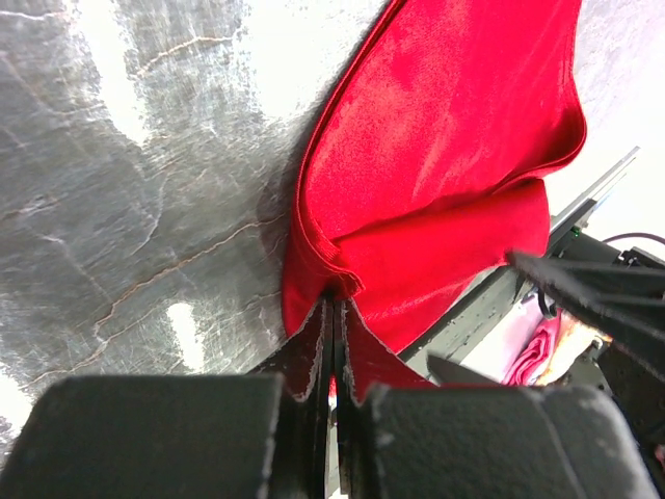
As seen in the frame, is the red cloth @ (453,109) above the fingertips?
Yes.
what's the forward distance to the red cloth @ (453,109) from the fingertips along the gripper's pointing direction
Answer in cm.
Around 6.9 cm forward.
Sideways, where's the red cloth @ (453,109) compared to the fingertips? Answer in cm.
4.9 cm to the right, more or less.
